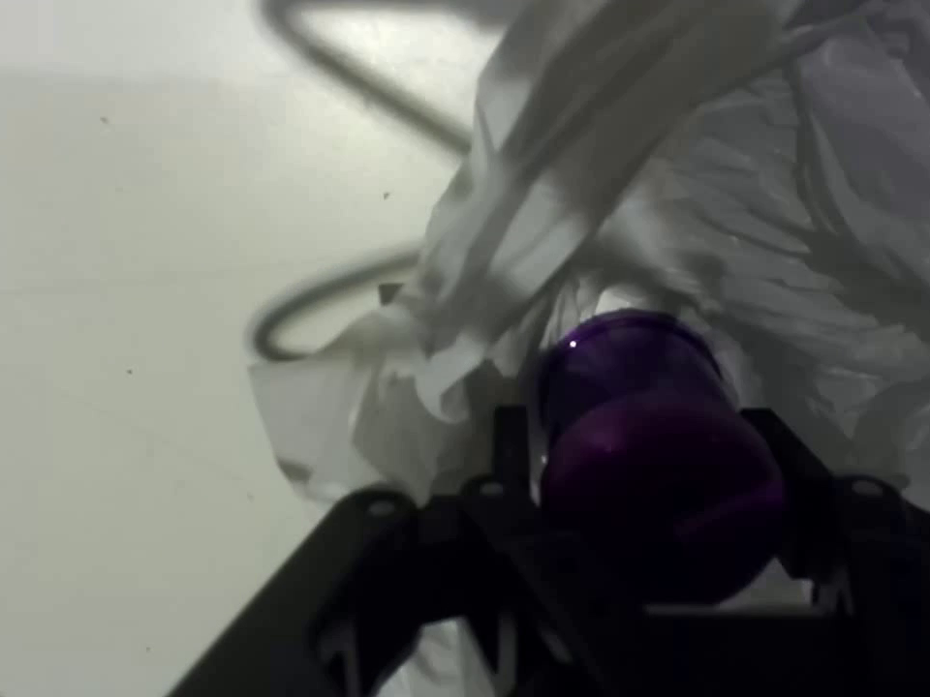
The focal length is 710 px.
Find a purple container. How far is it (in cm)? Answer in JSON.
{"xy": [660, 477], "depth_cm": 12.6}
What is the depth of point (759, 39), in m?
0.140
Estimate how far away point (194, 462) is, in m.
0.204
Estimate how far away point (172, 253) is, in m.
0.179
